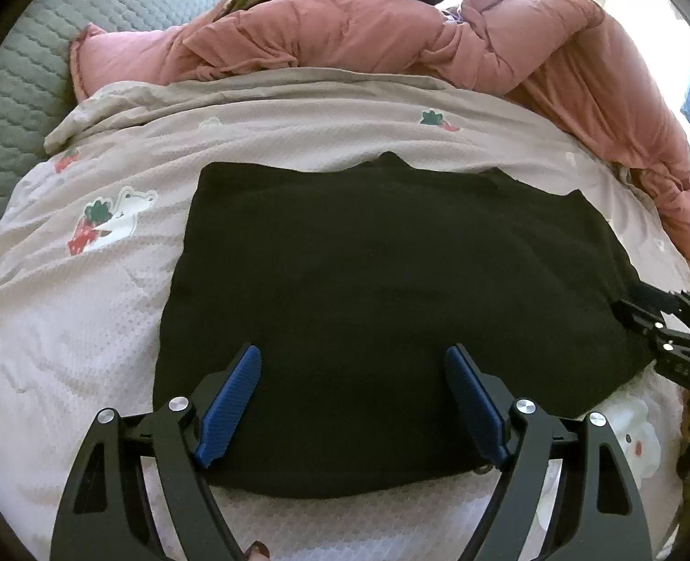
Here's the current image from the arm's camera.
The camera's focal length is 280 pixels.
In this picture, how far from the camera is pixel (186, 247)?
~15.2 centimetres
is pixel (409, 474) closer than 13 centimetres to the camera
Yes
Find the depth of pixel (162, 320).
~12.2 centimetres
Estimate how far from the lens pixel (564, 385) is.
~10.2 centimetres
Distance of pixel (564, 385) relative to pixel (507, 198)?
~18.4 centimetres
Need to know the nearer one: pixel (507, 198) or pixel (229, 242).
Pixel (229, 242)
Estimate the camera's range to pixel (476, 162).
~27.5 centimetres
